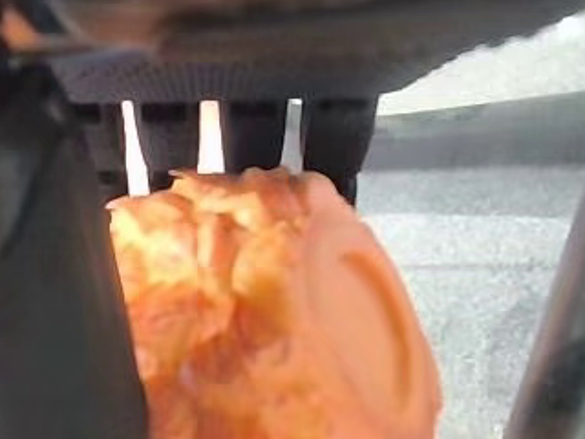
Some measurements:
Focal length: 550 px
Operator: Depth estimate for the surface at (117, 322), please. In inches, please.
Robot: roughly 2.4 inches
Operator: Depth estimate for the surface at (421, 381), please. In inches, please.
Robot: roughly 4.2 inches
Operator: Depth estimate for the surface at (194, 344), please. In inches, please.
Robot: roughly 3.4 inches
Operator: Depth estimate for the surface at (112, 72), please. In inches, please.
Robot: roughly 2.6 inches
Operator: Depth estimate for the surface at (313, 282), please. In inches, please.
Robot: roughly 3.7 inches
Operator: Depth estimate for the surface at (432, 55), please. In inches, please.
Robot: roughly 2.6 inches
